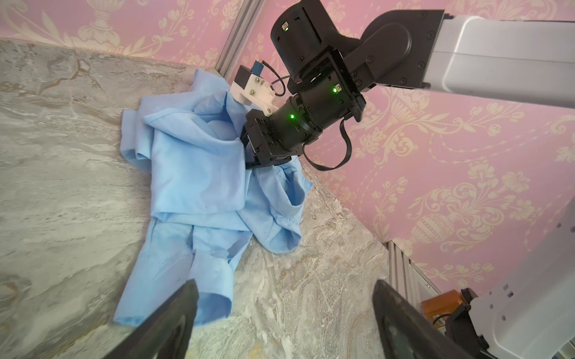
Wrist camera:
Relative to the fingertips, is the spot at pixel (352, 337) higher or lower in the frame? The spot at pixel (352, 337) is lower in the frame.
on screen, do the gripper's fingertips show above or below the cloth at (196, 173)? The gripper's fingertips appear below the cloth at (196, 173) in the image.
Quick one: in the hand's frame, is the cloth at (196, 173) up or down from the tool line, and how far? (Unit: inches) The up/down offset of the cloth at (196, 173) from the tool axis, in the tool frame, is 1.2 inches down.
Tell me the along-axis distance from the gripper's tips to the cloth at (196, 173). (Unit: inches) The forward offset of the cloth at (196, 173) from the gripper's fingertips along the tool axis is 7.1 inches.
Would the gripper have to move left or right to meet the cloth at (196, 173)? To grasp the cloth at (196, 173), the jaws have to slide left.
